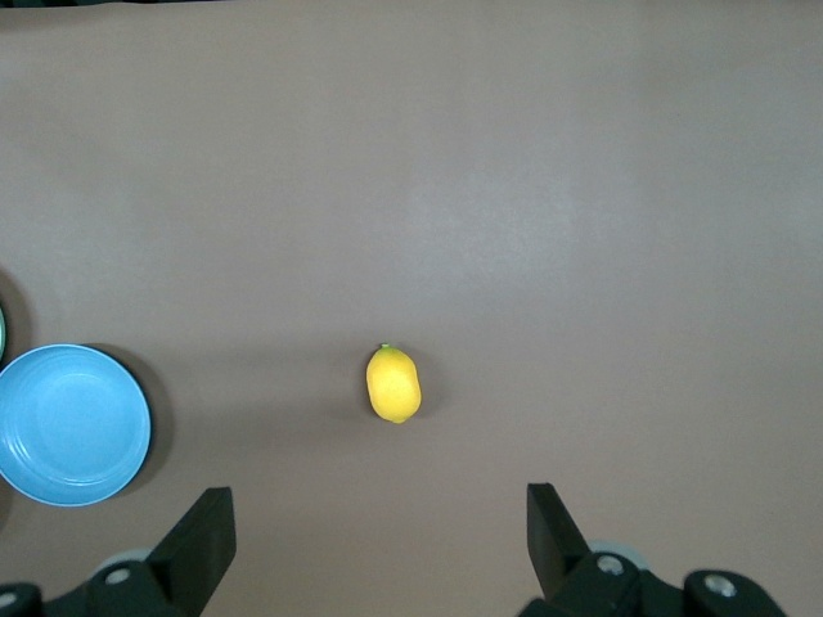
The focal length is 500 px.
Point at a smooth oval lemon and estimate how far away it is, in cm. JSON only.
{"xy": [395, 397], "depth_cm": 55.6}
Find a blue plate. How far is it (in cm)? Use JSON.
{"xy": [75, 423], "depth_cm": 60.7}
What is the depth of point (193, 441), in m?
0.618
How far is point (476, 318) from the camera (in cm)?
61.0
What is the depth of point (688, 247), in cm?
60.4
